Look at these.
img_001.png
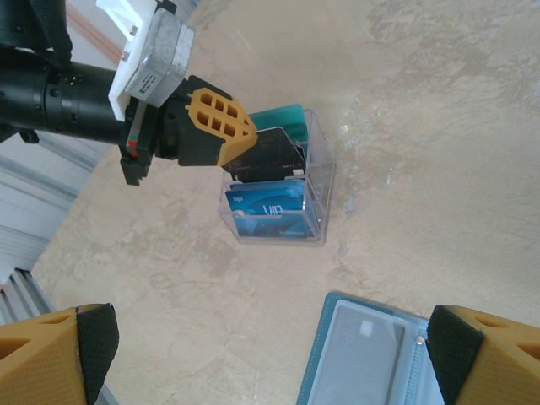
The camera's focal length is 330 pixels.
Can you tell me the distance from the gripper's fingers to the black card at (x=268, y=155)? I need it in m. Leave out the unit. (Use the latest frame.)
0.221

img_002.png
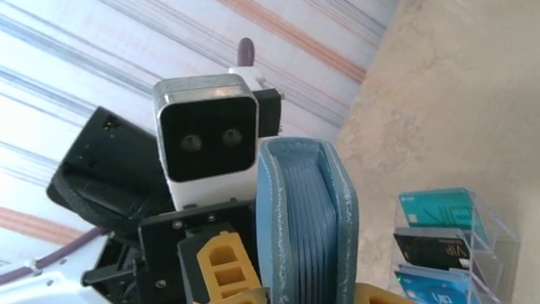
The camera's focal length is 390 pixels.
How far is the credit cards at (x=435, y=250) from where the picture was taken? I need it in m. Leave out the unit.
0.357

